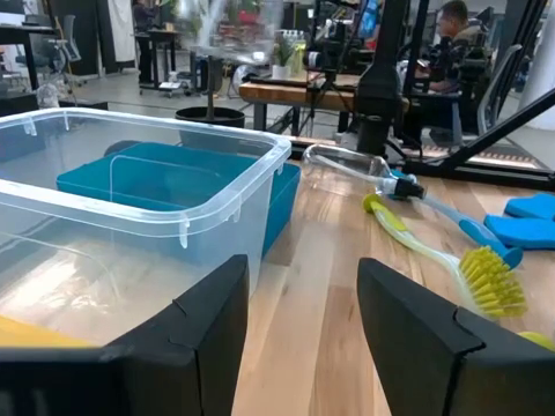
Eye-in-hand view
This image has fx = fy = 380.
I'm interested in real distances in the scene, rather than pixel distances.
How far does point (x=324, y=280) sit from point (x=420, y=303)? Roughly is fine. Answer: 30 cm
does point (x=337, y=207) sit closer to the lens than point (x=324, y=280) does
Return a boolean. Answer: False
Say the depth of point (x=475, y=295). Roughly is fine. Answer: 36 cm
Which is the closer of the two, point (x=266, y=349) or point (x=65, y=52)? Answer: Point (x=266, y=349)
Looking at this photo, is point (x=39, y=253) farther from the camera than point (x=420, y=303)? Return a boolean. Answer: True
